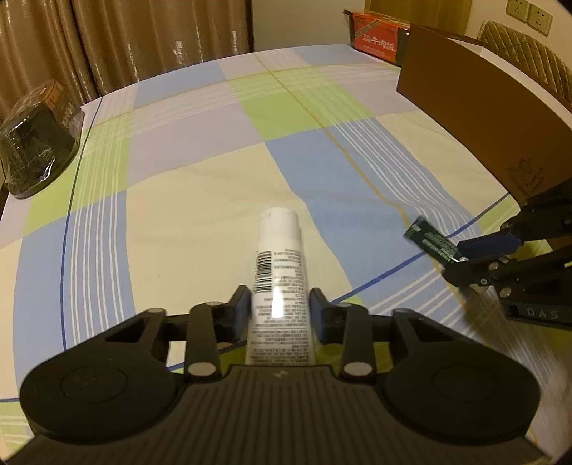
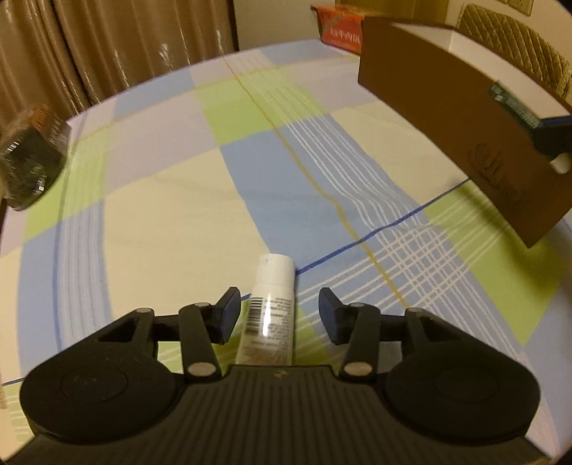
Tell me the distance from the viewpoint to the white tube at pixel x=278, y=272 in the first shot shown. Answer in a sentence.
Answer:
The camera depth at the white tube at pixel x=278, y=272 in the first shot shown is 0.148 m.
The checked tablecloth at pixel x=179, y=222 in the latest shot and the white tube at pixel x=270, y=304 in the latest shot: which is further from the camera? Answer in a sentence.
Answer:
Seen from the camera, of the checked tablecloth at pixel x=179, y=222 in the latest shot and the white tube at pixel x=270, y=304 in the latest shot the further one is the checked tablecloth.
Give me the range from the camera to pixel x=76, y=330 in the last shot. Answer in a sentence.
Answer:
Pixel x=76, y=330 in the last shot is at a depth of 0.172 m.
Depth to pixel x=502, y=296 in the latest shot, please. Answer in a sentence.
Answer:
Measured from the camera, pixel x=502, y=296 in the latest shot is 0.172 m away.
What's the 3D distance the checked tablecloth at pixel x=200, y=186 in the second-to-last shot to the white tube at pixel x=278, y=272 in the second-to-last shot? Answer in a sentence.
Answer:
The direct distance between the checked tablecloth at pixel x=200, y=186 in the second-to-last shot and the white tube at pixel x=278, y=272 in the second-to-last shot works out to 0.120 m.
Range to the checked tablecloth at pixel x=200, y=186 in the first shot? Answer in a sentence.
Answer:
The checked tablecloth at pixel x=200, y=186 in the first shot sits 0.225 m from the camera.
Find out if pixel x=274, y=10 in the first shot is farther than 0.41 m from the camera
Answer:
Yes.
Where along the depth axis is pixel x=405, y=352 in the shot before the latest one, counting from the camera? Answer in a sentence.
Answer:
The distance between the lens and pixel x=405, y=352 in the shot before the latest one is 0.066 m.
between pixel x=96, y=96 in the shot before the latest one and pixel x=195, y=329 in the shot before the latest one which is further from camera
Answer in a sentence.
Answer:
Of the two, pixel x=96, y=96 in the shot before the latest one and pixel x=195, y=329 in the shot before the latest one, the farther is pixel x=96, y=96 in the shot before the latest one.
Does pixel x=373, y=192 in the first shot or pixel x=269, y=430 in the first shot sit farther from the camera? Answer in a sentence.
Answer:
Comparing pixel x=269, y=430 in the first shot and pixel x=373, y=192 in the first shot, the more distant object is pixel x=373, y=192 in the first shot.
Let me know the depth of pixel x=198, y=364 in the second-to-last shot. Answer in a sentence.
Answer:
Measured from the camera, pixel x=198, y=364 in the second-to-last shot is 0.063 m away.
